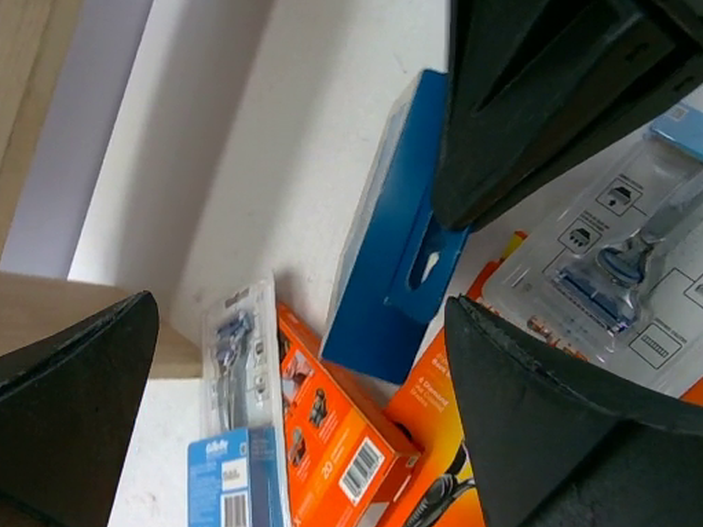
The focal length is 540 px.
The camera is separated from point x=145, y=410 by 525 millimetres.
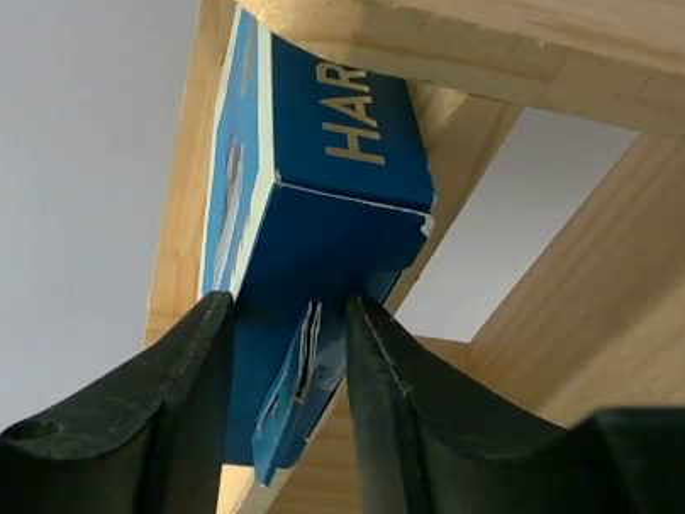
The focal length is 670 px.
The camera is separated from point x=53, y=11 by 416 millimetres.
